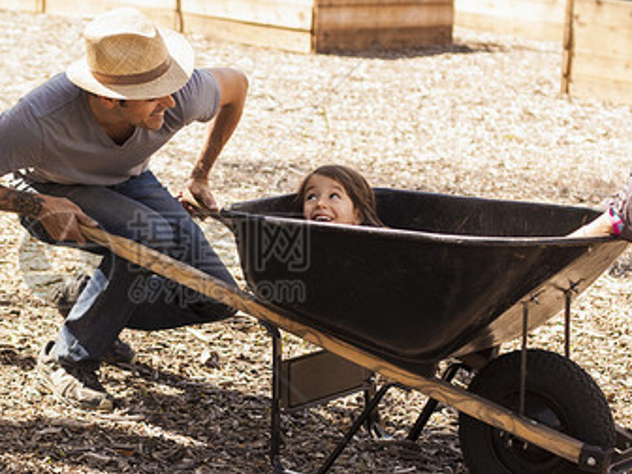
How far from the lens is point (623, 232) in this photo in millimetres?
3482

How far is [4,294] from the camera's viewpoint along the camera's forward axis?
513 cm

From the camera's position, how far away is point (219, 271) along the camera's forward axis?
4255 mm

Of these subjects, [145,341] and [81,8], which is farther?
[81,8]

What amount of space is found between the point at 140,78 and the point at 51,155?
377 mm

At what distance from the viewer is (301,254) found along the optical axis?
3.65 meters

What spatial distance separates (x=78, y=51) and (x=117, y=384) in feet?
13.9

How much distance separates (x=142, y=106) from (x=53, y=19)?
212 inches

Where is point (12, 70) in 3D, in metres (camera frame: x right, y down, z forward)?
(-1.61, -0.88, 7.99)

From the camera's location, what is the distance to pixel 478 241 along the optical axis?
3388 mm

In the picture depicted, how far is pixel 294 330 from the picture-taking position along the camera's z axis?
3.75m

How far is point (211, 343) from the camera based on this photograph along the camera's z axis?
5021 mm

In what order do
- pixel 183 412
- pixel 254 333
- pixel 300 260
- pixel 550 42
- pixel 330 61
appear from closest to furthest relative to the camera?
1. pixel 300 260
2. pixel 183 412
3. pixel 254 333
4. pixel 330 61
5. pixel 550 42

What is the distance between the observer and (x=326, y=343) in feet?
12.3

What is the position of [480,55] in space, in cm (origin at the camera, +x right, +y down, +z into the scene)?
(105, -117, 999)

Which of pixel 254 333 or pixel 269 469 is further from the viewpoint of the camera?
pixel 254 333

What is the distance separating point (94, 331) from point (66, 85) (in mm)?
697

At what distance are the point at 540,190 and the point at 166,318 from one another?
3058mm

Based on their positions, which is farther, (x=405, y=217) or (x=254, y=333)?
(x=254, y=333)

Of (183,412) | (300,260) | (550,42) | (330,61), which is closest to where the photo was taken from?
(300,260)

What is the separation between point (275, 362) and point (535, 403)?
64 cm

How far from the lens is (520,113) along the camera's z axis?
8380 millimetres

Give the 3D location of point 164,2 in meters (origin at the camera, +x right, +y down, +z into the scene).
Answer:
(-0.92, -1.42, 9.27)
